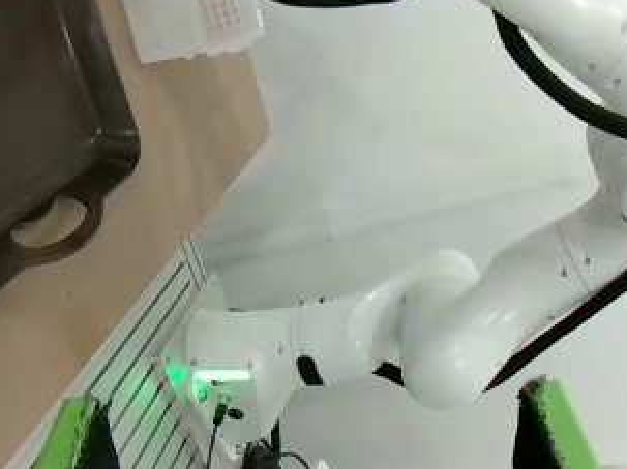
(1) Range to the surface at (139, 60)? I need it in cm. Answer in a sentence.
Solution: Seen from the camera, the surface at (139, 60) lies at a depth of 70.2 centimetres.
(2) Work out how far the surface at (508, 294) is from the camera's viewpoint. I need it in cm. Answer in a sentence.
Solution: The depth of the surface at (508, 294) is 90.2 centimetres.
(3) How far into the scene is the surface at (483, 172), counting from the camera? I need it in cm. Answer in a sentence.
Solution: The estimated depth of the surface at (483, 172) from the camera is 183.6 centimetres.
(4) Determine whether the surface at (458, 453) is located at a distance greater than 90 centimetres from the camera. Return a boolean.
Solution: true
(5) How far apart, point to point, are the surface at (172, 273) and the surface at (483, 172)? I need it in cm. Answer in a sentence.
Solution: Taking depth into account, the surface at (172, 273) and the surface at (483, 172) are 103.2 centimetres apart.
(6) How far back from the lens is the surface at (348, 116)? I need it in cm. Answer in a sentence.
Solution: Measured from the camera, the surface at (348, 116) is 182.7 centimetres away.
